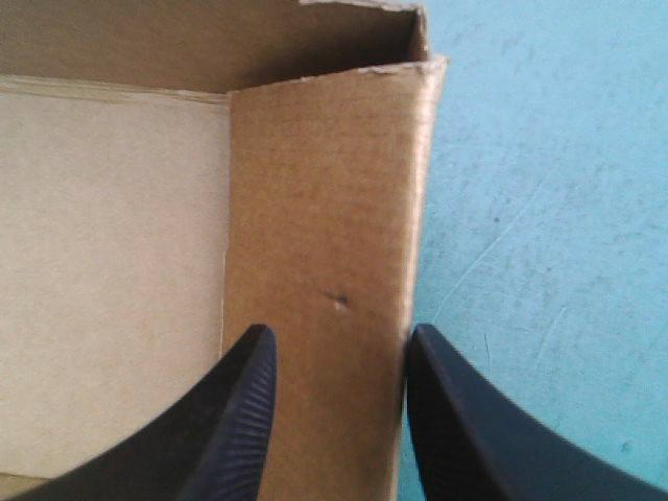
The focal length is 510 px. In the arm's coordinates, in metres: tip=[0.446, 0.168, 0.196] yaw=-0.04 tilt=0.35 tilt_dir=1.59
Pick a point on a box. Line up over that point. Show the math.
Box: pixel (214, 159)
Where the gripper would land: (340, 297)
Offset right in the image ≈ -0.054 m
Offset up in the image ≈ 0.059 m
Image right, in the arm's axes = (cos(yaw), sin(yaw)) = (cos(-0.04), sin(-0.04)) = (0.999, -0.040)
Image up, in the arm's axes = (-sin(yaw), cos(yaw)) = (0.040, 0.999)
Move = offset right · image right + offset up · image up = -0.054 · (0.999, -0.040) + 0.059 · (0.040, 0.999) = (-0.052, 0.061) m
Target = tip + move = (0.446, 0.168) + (-0.052, 0.061) = (0.394, 0.229) m
Length of the move = √((-0.052)² + 0.061²) = 0.080 m
Already lined up (within 0.02 m)? 0.080 ≥ 0.02, so no
